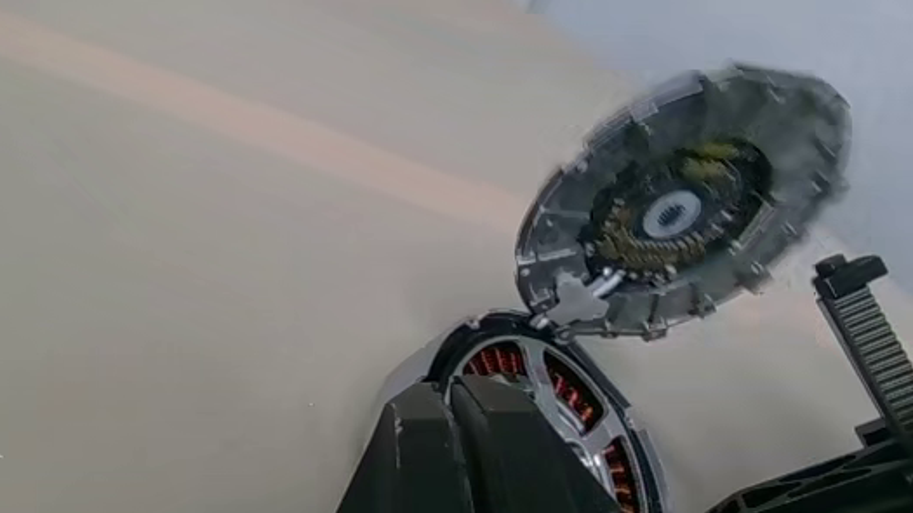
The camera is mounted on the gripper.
> The lid — how wide is it in reality, in millimetres?
81 mm.
> The lid — depth, in millimetres?
165 mm.
